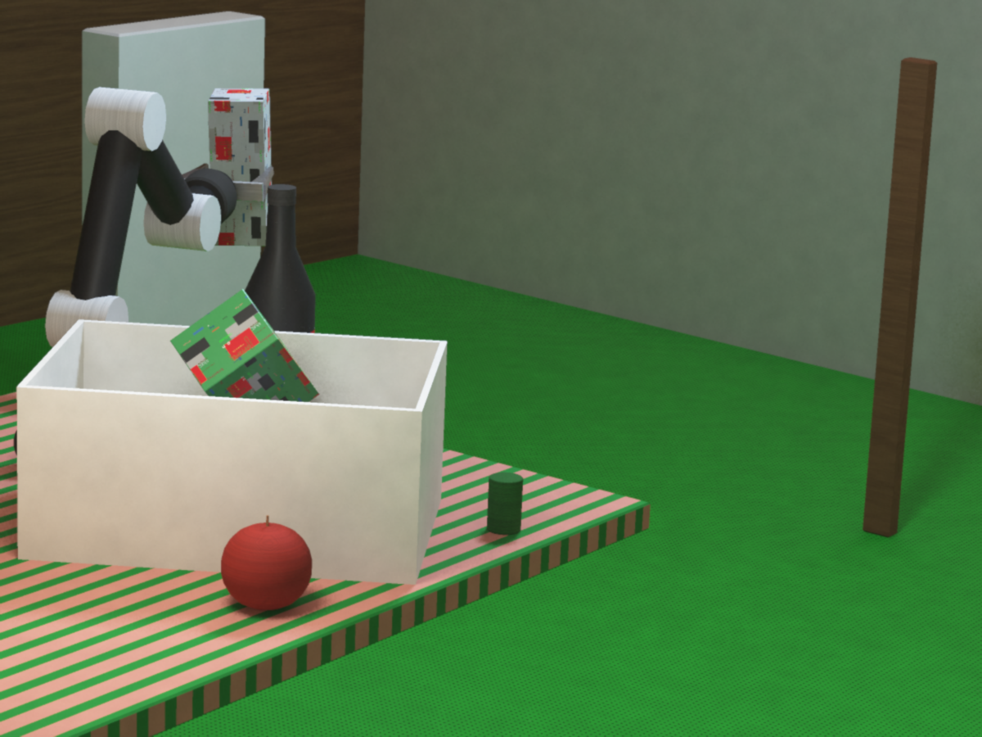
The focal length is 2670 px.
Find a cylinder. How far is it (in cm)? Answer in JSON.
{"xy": [504, 503], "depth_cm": 265.2}
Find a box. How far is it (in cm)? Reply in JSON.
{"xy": [240, 156], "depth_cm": 339.6}
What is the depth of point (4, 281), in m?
5.956
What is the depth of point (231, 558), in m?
2.401
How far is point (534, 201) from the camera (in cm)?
640.2
